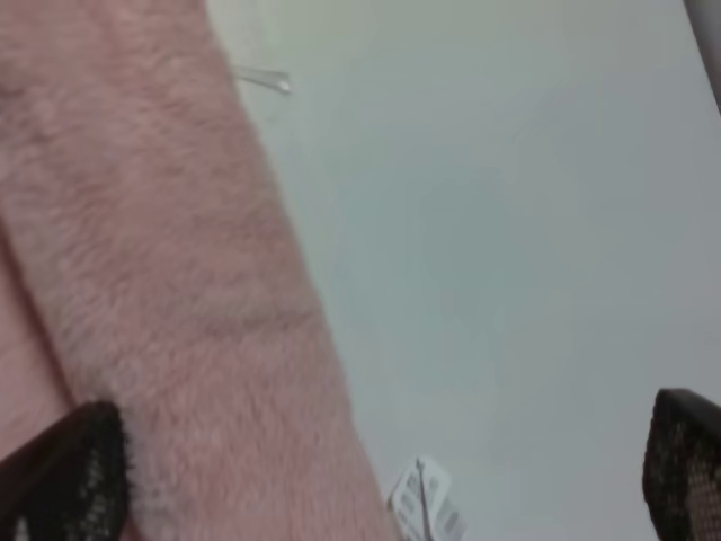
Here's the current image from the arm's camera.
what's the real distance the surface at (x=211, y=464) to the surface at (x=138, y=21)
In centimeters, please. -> It's about 8.3 cm.
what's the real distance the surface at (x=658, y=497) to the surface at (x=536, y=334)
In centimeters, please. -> It's about 12.0 cm.
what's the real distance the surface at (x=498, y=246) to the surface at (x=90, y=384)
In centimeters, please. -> It's about 13.7 cm.
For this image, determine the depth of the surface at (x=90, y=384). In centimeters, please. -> About 12.1 cm from the camera.
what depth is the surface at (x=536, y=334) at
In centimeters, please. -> Maybe 22.3 cm.
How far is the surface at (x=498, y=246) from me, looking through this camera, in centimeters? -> It's about 21.9 cm away.
